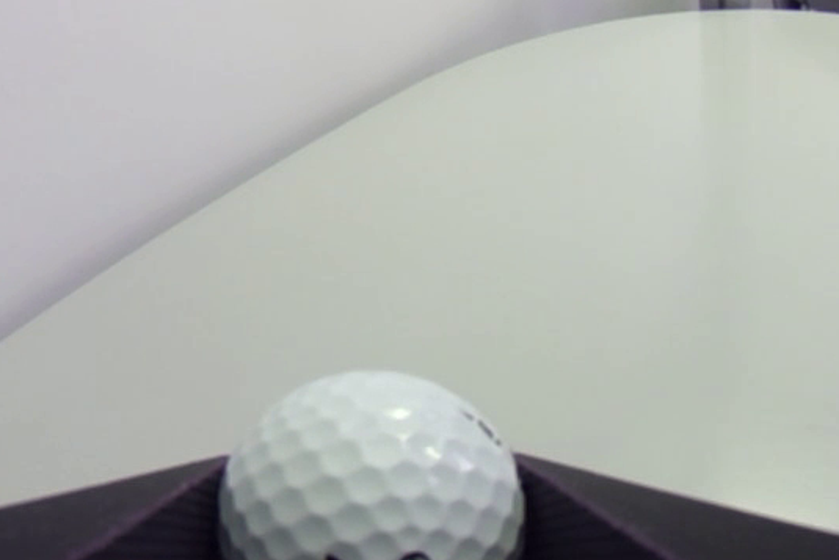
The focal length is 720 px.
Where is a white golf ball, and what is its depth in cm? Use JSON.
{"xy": [372, 490], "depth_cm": 10.0}
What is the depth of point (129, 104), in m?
0.534
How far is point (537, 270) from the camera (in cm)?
41.7
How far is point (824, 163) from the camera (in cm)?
44.6
